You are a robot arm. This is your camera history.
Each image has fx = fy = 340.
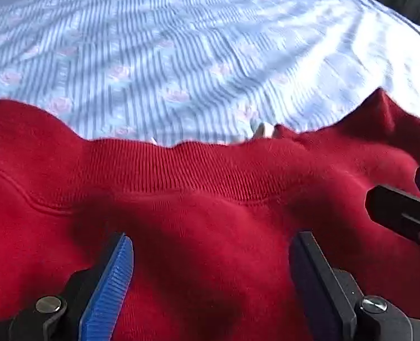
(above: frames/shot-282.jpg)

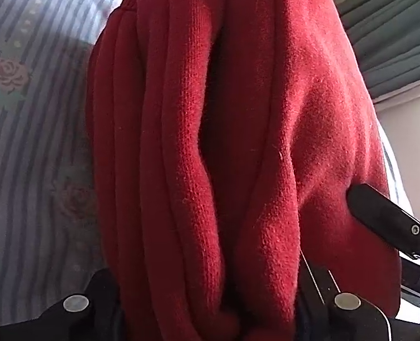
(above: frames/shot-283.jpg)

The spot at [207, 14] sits 9.8 centimetres from the camera.
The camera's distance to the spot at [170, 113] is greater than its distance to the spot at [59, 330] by 2.2 centimetres.
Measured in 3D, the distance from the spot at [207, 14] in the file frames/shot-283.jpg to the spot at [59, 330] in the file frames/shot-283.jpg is 9.6 centimetres.
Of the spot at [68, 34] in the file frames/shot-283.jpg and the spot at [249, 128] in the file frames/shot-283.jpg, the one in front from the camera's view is the spot at [249, 128] in the file frames/shot-283.jpg.
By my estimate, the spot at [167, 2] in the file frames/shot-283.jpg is 10.0 centimetres from the camera.
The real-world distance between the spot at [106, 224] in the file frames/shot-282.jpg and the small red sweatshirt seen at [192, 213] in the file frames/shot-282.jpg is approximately 3.9 centimetres.
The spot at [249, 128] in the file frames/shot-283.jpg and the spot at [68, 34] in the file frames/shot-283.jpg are 16.0 centimetres apart.
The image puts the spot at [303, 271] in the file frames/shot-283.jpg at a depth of 9.2 centimetres.
